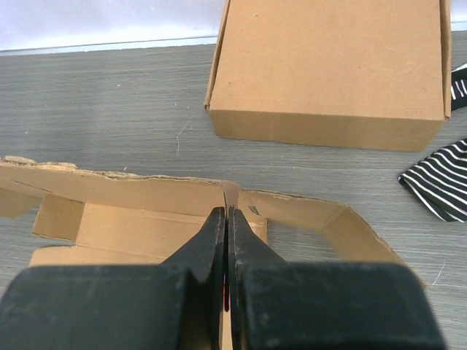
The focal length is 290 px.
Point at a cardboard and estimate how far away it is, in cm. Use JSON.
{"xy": [339, 73], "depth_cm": 32.6}
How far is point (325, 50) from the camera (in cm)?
33.8
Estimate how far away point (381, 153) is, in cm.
35.3
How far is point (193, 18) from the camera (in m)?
0.438
